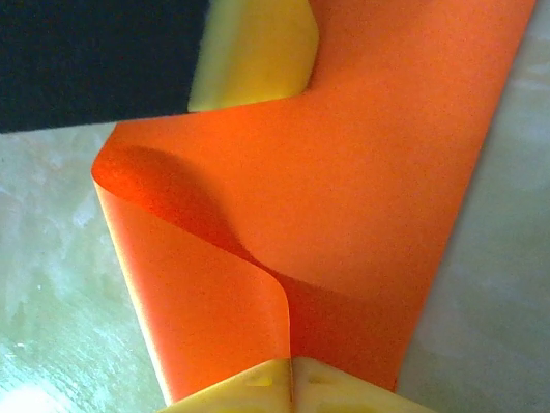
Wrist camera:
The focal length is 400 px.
In this image, the depth of the surface at (445, 356) is roughly 0.082 meters.
In camera coordinates, the surface at (83, 337) has a depth of 0.140 meters.
Checking the surface at (200, 85) against the surface at (362, 348), the farther from the camera turns out to be the surface at (362, 348).
Along the camera's viewing axis, the surface at (173, 100) is 0.064 meters out.
Between the surface at (445, 356) and the surface at (200, 85), the distance is 0.071 meters.
